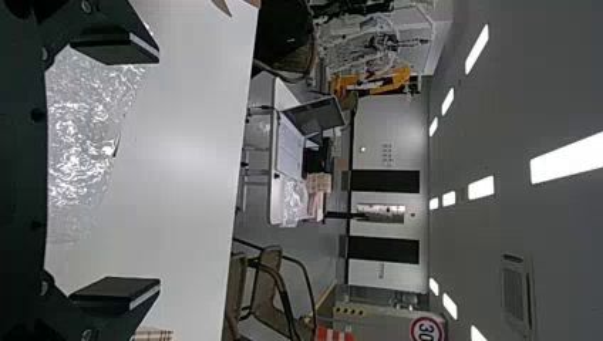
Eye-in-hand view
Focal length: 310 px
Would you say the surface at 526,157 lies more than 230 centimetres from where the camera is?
yes
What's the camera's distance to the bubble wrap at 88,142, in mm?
Maybe 314 millimetres.
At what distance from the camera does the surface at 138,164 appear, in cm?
Looks like 40.6 centimetres.
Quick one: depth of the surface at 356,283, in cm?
953.1 centimetres from the camera.
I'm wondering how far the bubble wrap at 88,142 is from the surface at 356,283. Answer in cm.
~1004.1 centimetres
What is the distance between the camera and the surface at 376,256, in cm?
Estimated at 957.8 centimetres.
